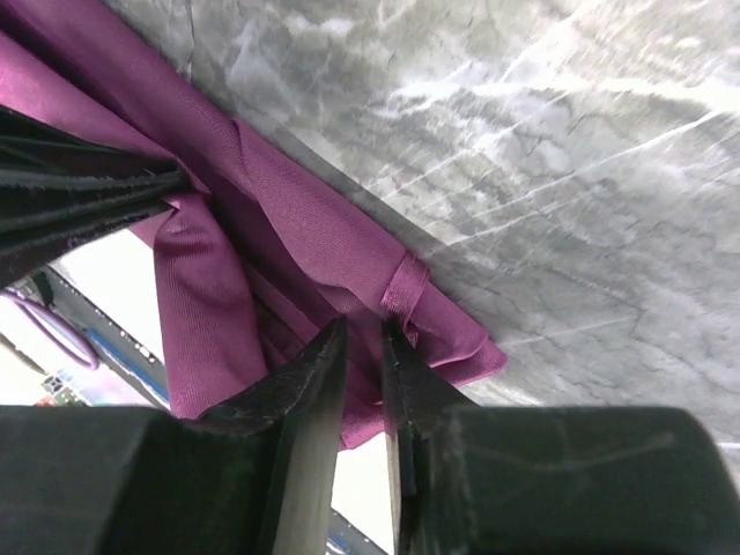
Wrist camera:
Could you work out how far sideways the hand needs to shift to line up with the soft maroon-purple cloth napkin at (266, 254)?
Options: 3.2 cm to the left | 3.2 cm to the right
3.2 cm to the left
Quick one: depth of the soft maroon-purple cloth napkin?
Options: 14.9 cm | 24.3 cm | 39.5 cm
14.9 cm
